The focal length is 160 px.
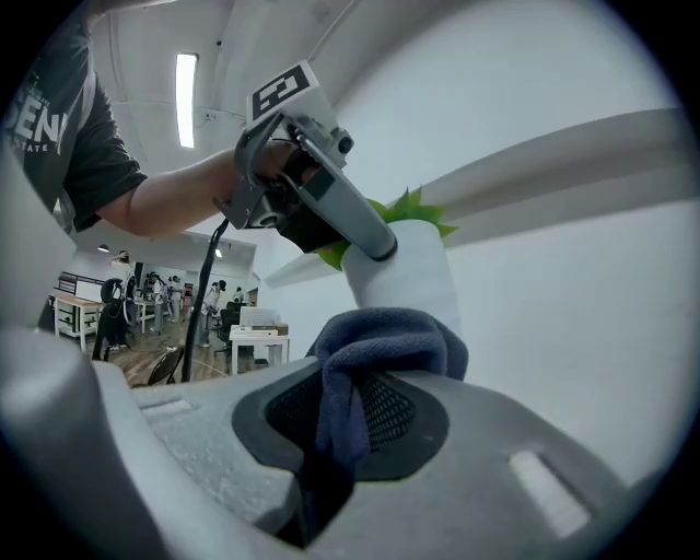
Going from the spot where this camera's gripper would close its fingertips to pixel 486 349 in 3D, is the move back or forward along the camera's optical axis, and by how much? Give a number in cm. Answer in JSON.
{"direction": "forward", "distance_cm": 25.9}

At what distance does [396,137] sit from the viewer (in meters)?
0.53

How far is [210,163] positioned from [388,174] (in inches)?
23.12

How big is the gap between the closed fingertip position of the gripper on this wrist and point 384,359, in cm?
4.1

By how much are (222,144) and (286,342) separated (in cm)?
277.2

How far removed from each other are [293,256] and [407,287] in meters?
1.31

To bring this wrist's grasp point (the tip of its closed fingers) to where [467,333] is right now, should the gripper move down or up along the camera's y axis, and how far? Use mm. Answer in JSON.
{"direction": "down", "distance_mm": 115}

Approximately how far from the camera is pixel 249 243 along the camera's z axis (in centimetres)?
259.1

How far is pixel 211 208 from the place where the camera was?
0.15 meters

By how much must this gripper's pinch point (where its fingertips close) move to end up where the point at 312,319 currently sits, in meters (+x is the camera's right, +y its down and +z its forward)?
(-0.269, 0.276, 1.128)

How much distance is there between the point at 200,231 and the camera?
2109 mm

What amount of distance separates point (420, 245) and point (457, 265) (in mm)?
468

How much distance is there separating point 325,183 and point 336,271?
96.2 centimetres

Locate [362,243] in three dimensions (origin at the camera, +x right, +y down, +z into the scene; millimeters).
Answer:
(10, -23, 110)

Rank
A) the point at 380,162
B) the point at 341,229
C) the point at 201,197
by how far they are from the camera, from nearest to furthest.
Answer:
1. the point at 341,229
2. the point at 201,197
3. the point at 380,162

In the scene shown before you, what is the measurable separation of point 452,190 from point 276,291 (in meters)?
2.33

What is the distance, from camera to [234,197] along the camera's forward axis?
13.0 cm

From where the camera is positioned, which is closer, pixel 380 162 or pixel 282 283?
pixel 380 162

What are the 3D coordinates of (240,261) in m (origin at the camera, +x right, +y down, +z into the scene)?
(-3.899, -0.555, 5.343)

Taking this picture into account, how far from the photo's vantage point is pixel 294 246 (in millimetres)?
1340

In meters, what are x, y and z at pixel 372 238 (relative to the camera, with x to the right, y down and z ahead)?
(0.016, -0.026, 0.108)

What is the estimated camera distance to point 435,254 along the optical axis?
12.2cm

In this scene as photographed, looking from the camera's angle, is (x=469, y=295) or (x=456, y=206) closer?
(x=469, y=295)

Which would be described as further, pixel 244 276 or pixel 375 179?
pixel 244 276

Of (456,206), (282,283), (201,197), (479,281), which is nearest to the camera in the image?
(201,197)

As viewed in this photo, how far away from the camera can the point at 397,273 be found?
0.378 feet

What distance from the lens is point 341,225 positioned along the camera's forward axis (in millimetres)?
107
